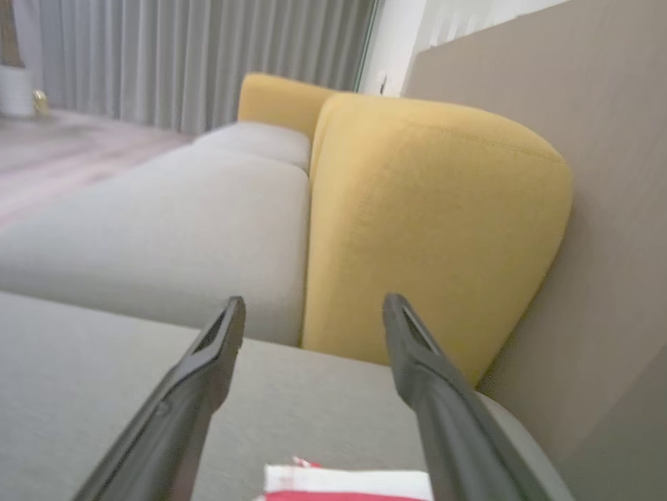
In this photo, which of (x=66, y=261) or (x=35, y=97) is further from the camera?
(x=35, y=97)

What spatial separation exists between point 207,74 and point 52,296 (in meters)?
3.430

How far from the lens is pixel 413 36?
1.622 m

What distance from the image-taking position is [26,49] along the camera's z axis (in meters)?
2.821

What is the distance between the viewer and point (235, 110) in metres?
3.485

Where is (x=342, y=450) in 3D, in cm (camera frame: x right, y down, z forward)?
(0.8, 18.1, 29.7)

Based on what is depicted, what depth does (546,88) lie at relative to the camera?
0.632m

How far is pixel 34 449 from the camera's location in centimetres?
22.1

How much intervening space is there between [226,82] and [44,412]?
3677 millimetres

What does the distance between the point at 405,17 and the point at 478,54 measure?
118.6cm

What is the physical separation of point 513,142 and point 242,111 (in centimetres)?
260.0

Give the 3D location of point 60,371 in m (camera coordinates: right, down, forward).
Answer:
(-0.256, 0.113, 0.292)

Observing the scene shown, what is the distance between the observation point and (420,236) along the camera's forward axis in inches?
17.61

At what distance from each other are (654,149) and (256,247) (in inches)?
23.61

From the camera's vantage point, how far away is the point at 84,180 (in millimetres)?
1743

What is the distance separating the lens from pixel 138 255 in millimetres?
557

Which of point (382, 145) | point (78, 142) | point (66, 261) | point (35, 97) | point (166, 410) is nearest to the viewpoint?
point (166, 410)

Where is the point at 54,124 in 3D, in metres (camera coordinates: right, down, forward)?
(-2.268, -1.030, 2.657)

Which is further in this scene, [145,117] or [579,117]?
[145,117]

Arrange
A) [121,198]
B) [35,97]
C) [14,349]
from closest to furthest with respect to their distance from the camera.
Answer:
1. [14,349]
2. [121,198]
3. [35,97]

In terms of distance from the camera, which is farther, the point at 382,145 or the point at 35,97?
the point at 35,97

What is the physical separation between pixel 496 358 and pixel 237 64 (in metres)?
3.561

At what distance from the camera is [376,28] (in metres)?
2.868
